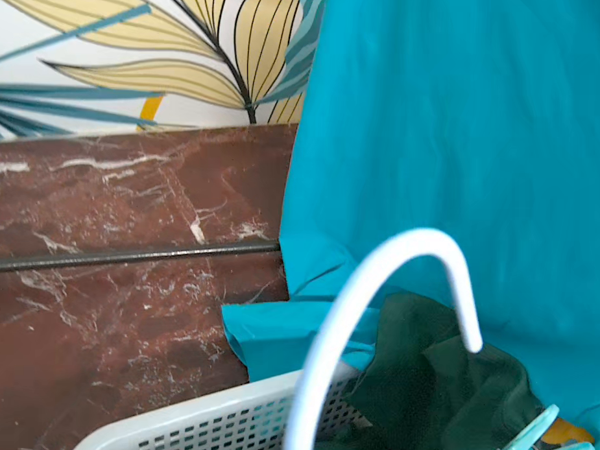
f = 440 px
Q1. Of the two, pixel [102, 143] and pixel [327, 204], which is closest to the camera?
A1. pixel [327, 204]

Q2. Of the two, pixel [102, 353] and pixel [392, 109], which is closest to the camera?
A2. pixel [392, 109]

Q3. Of the two, pixel [325, 353] and pixel [180, 33], which is closest to the camera?
A3. pixel [325, 353]

Q4. What's the camera depth reading for pixel [595, 311]?
A4. 22.5 cm

Q5. How much is the distance from pixel [392, 109] to pixel [102, 353]?
A5. 33.3 cm

Q6. How much is the distance from pixel [325, 353] to pixel [327, 204]?
A6. 37.3 cm

